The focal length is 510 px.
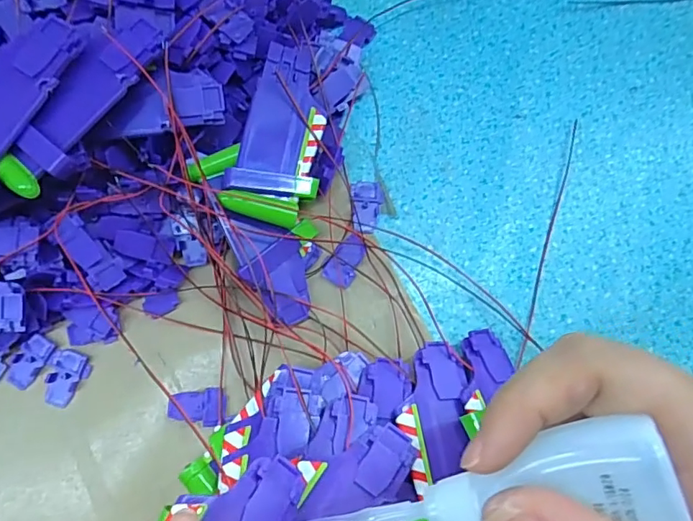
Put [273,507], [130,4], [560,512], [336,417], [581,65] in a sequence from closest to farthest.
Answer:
[560,512], [273,507], [336,417], [130,4], [581,65]

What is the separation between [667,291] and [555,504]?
18.8 cm

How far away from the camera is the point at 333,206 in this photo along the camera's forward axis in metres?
0.266

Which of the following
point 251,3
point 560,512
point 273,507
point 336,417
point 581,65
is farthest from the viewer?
point 581,65

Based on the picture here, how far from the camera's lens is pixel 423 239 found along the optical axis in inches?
10.59

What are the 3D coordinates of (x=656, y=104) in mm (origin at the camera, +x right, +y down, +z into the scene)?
(171, -86, 284)

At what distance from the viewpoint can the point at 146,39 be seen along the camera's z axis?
0.730 feet

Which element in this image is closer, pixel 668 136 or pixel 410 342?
pixel 410 342

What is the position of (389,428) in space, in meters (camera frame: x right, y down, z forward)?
(0.018, 0.068, 0.208)

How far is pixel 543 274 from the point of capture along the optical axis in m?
0.266

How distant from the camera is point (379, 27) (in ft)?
0.959

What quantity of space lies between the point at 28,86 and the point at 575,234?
26.3cm

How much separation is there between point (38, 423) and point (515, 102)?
0.295 meters

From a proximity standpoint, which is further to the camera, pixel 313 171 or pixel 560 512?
pixel 313 171

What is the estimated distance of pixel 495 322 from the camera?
26.0cm

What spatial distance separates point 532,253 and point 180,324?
7.24 inches

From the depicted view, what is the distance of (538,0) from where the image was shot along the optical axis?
0.974 ft

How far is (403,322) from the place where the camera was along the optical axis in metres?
0.255

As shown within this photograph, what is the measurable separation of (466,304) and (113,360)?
17.9cm

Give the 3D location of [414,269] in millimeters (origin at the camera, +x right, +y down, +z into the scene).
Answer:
(35, 5, 268)

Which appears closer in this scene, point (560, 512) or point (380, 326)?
point (560, 512)

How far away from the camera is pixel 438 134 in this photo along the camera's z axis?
28.2 cm

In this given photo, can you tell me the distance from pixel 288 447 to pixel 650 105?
0.859ft
